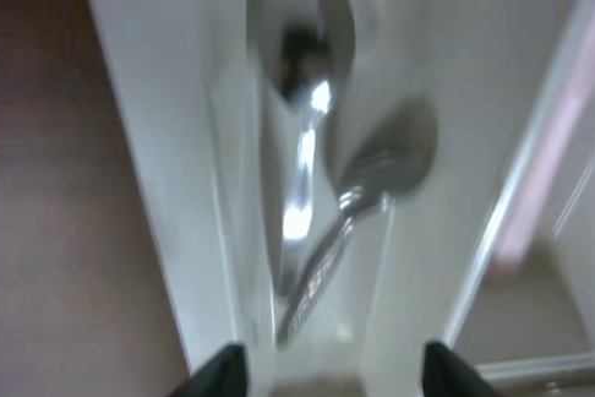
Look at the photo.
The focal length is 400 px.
[request] Work out how far left or right the spoon located at (387,170) is from the claw. In mm, please.
[reply] Right 19 millimetres
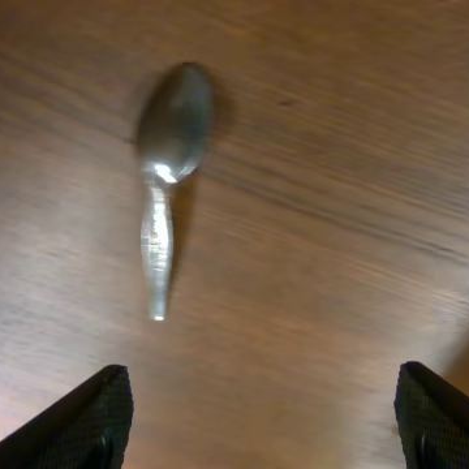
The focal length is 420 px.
[request] Work out how far left or right the spoon located at (175,124) is from the claw. In mm, please.
[reply] Left 34 millimetres
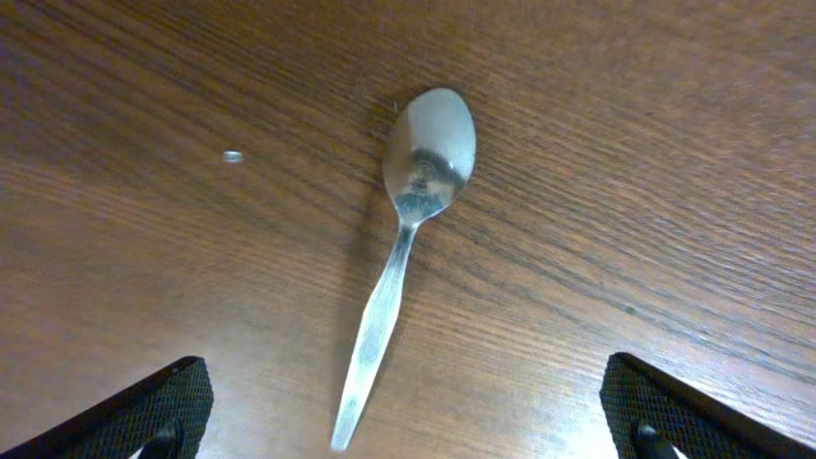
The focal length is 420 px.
[request] Work out how far left or right the spoon located at (431,139) is from the claw. In mm, please.
[reply] Right 8 millimetres
